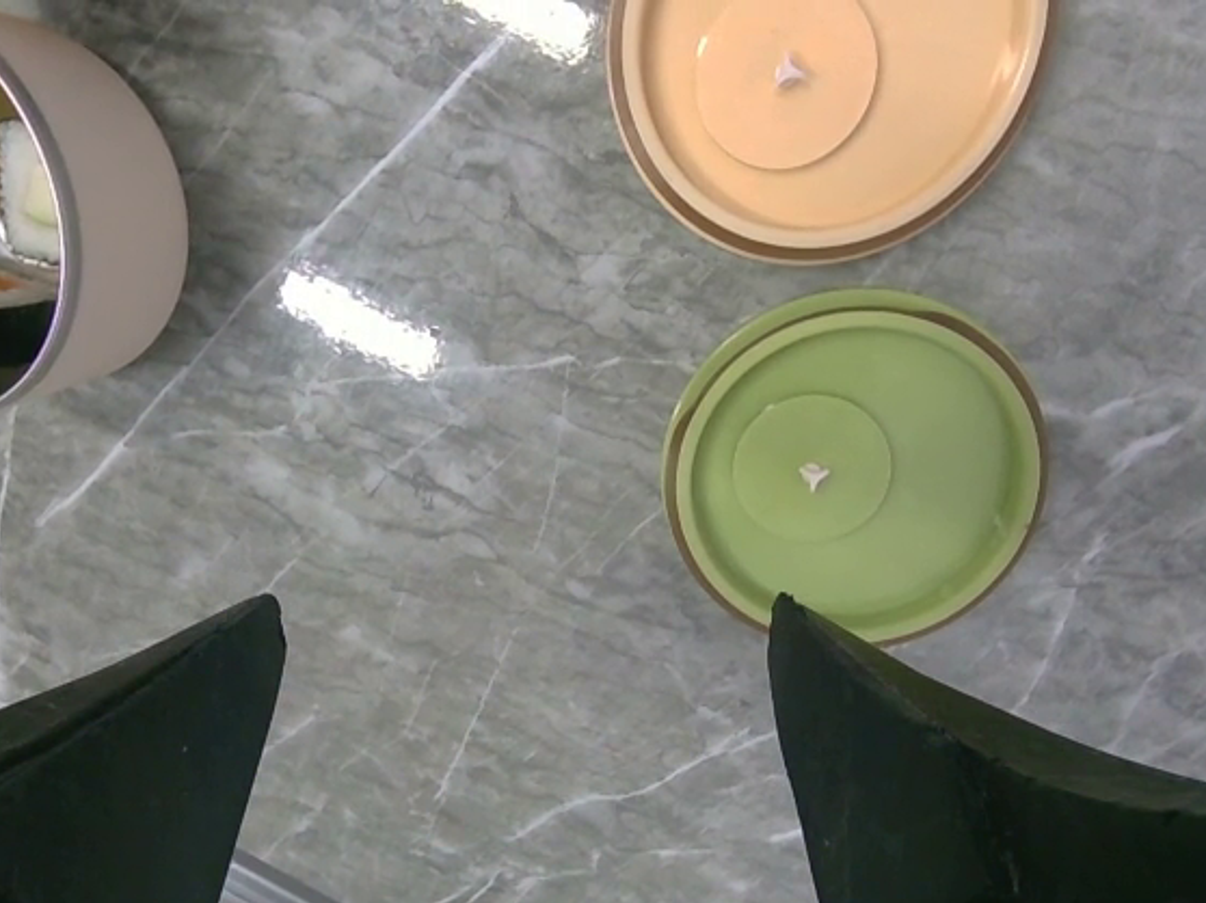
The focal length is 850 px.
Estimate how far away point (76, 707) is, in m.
0.094
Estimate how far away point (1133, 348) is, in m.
0.243
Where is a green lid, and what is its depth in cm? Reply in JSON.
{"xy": [852, 465], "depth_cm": 25.7}
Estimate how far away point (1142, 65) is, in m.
0.220
